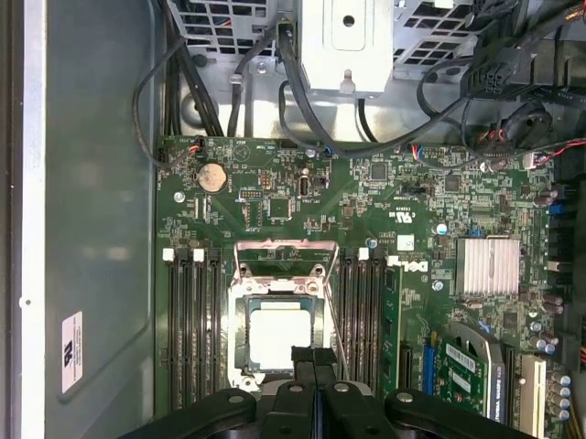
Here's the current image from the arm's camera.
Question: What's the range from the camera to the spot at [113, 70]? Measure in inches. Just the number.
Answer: 7.5

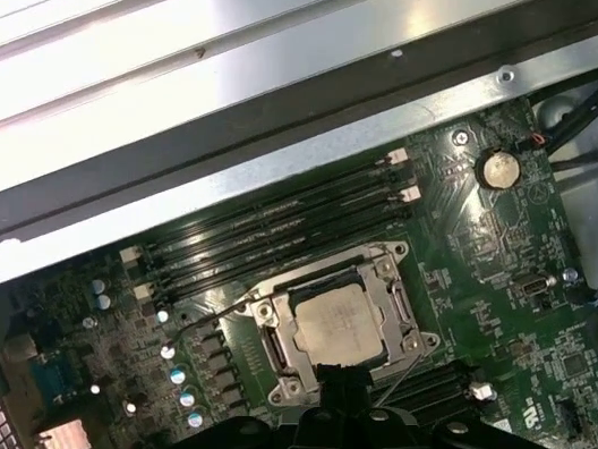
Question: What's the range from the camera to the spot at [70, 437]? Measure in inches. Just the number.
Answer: 9.2

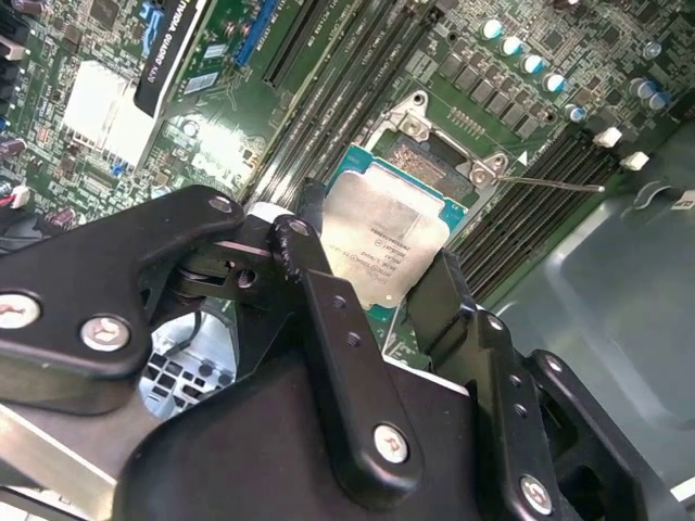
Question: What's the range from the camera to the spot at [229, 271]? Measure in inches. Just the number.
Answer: 4.2

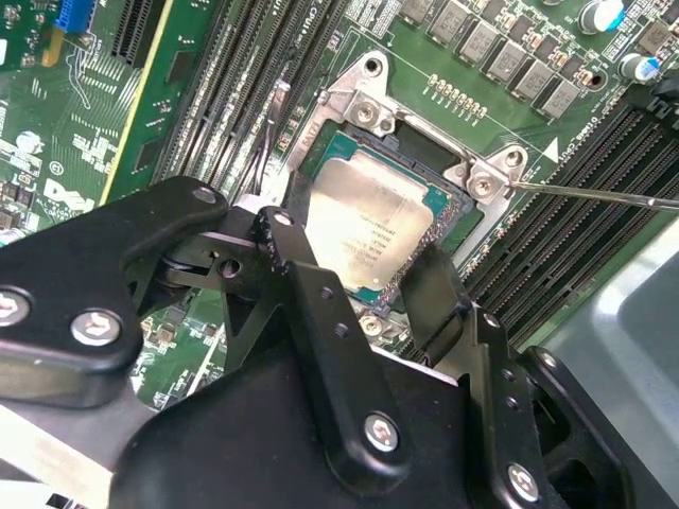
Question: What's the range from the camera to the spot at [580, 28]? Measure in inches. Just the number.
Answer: 4.9

